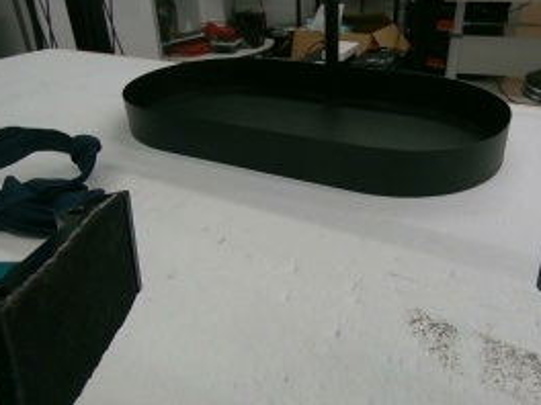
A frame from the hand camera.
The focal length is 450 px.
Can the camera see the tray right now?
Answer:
Yes.
